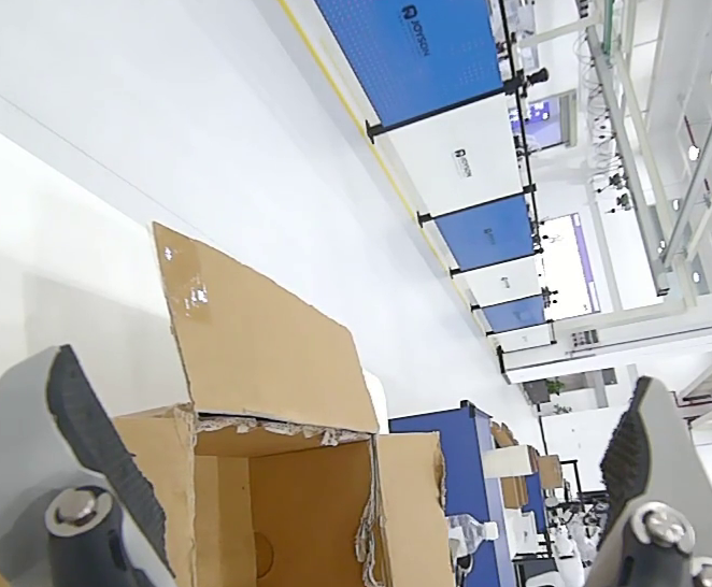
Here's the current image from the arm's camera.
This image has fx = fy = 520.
Along the camera's viewing axis, the spot at x=592, y=118 is 6.61 meters out.
Along the camera's viewing axis, the spot at x=592, y=289 is 6.54 meters out.
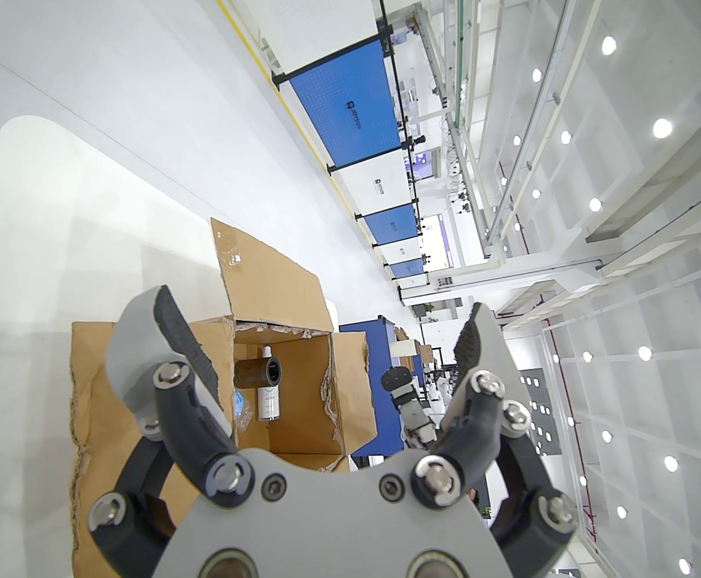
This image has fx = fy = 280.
Along the camera's viewing axis, the spot at x=180, y=48 is 1.46 meters out.
Along the camera's viewing axis, the spot at x=340, y=226 is 3.88 meters out.
